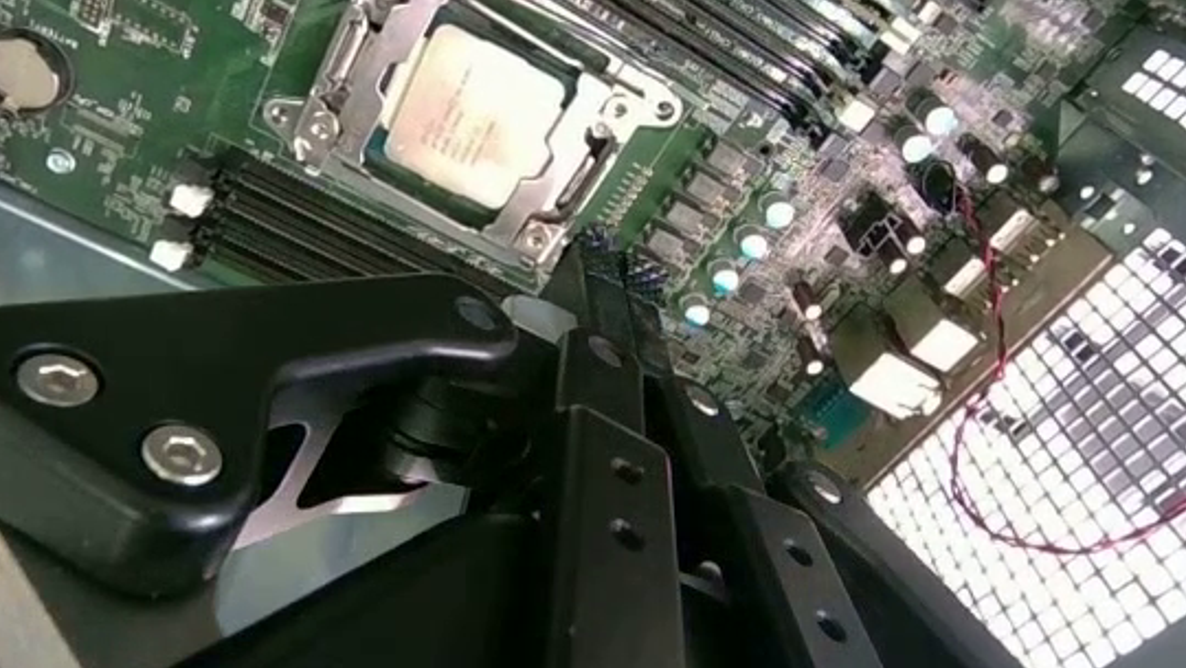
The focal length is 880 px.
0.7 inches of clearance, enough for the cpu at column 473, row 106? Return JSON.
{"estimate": false}
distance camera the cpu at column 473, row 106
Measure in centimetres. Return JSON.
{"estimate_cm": 23.7}
